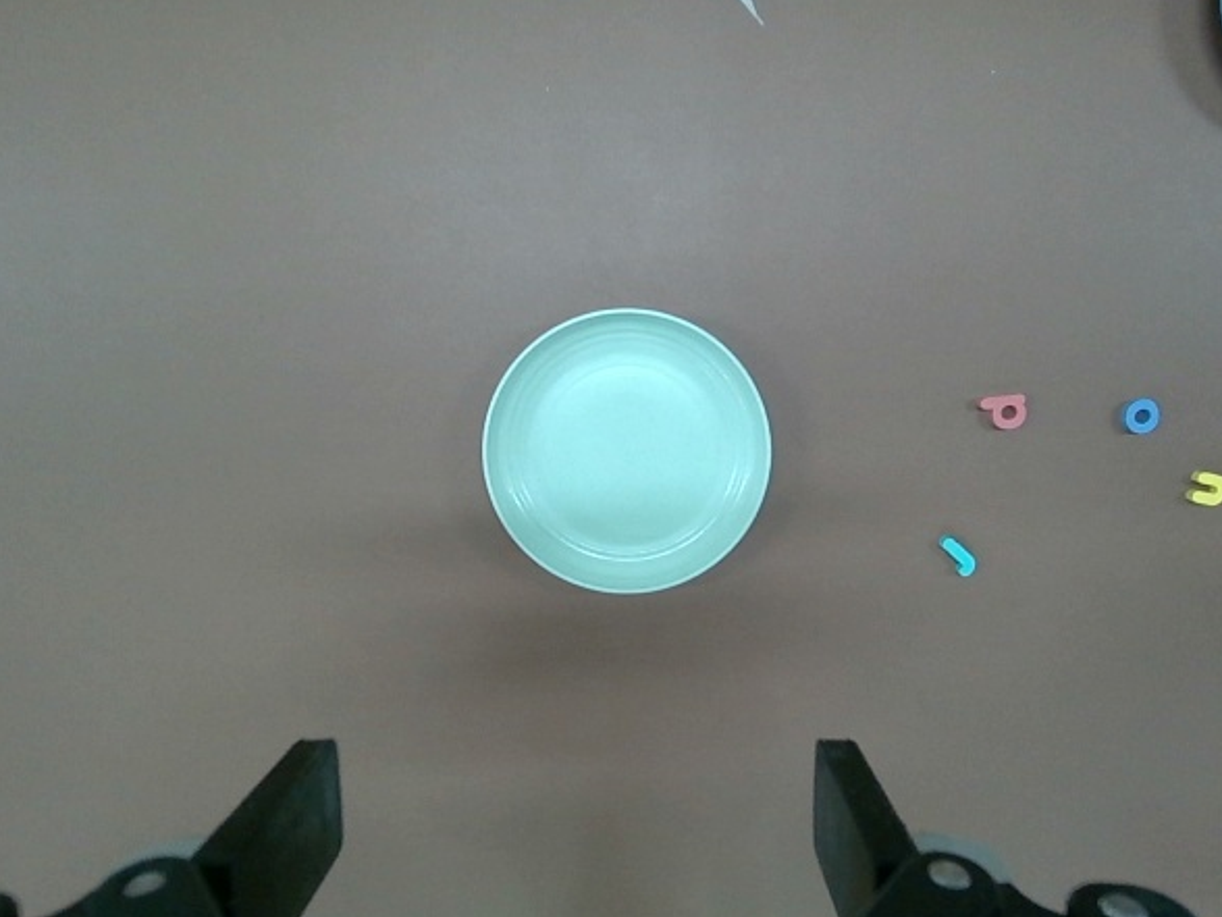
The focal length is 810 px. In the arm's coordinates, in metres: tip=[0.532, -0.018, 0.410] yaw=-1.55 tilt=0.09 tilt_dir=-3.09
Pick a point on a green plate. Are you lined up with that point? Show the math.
Green plate: at (626, 423)
Going straight down, the gripper lands at: (613, 434)
Error right in the picture ≈ 0.010 m
Error up in the picture ≈ 0.008 m
Picture right, in the arm's axes = (cos(yaw), sin(yaw)) = (cos(-1.55), sin(-1.55)) = (0.021, -1.000)
Picture up, in the arm's axes = (-sin(yaw), cos(yaw)) = (1.000, 0.021)
Move = error right × picture right + error up × picture up = 0.010 × (0.021, -1.000) + 0.008 × (1.000, 0.021) = (0.008, -0.010) m
New position = tip + move = (0.532, -0.018) + (0.008, -0.010) = (0.540, -0.028) m
Length of the move = √(0.008² + (-0.010)²) = 0.013 m
Lined up (within 0.02 m)? 0.013 < 0.02, so yes
